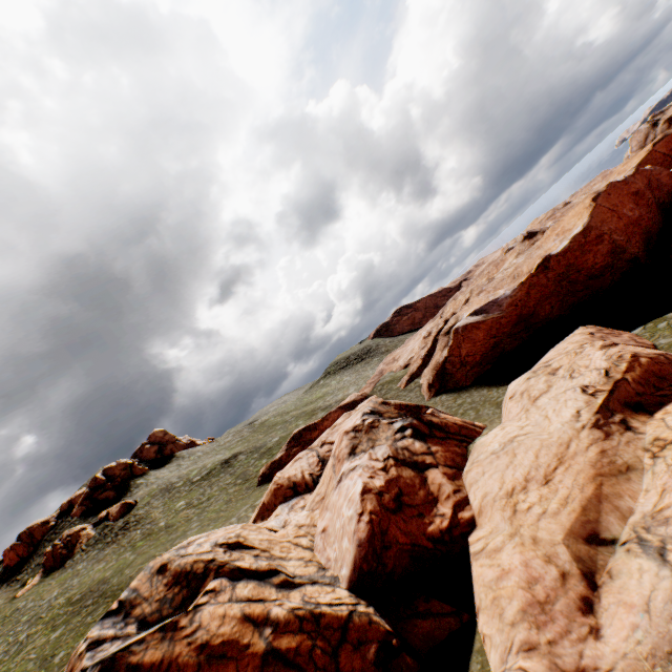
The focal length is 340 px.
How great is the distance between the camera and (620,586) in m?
9.98

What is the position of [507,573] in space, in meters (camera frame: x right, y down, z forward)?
(6.17, 8.54, 12.07)

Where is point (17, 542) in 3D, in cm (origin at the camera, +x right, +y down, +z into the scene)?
(-4982, 3226, 5253)

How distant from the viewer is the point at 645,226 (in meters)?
35.7

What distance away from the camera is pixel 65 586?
121 ft

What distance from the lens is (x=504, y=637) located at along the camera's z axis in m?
10.8

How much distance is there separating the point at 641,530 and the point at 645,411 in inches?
246

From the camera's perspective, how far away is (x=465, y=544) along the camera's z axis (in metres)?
15.2

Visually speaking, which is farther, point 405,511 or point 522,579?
point 405,511

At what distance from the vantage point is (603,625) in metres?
9.67

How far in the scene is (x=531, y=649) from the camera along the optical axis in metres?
10.1

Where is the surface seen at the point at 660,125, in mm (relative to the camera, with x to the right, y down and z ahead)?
(59875, -38788, 61906)

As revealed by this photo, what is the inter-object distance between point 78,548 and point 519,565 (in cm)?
5651

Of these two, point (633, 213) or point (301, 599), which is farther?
point (633, 213)

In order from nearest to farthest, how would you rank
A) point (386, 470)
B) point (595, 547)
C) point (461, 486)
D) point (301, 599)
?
point (595, 547) < point (301, 599) < point (461, 486) < point (386, 470)

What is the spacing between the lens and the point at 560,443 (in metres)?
15.4

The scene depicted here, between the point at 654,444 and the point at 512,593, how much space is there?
7928 mm

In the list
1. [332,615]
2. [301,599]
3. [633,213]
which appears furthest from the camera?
[633,213]

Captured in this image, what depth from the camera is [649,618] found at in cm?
891

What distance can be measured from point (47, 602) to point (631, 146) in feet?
382

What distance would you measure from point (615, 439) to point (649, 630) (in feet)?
23.7

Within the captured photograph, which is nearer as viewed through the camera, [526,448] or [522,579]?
[522,579]

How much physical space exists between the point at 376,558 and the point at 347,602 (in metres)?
2.02
